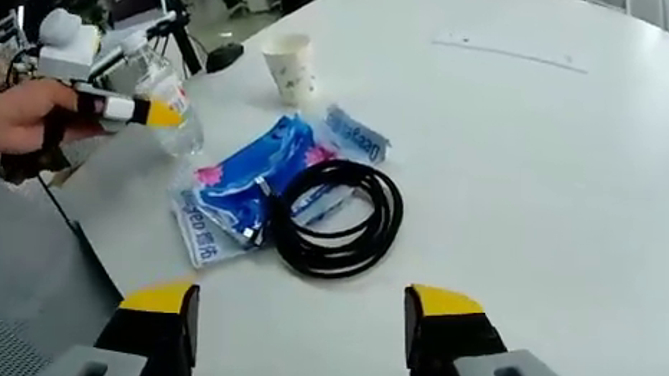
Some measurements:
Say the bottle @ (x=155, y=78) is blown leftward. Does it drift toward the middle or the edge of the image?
the edge
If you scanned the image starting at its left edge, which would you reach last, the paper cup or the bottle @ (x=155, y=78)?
the paper cup
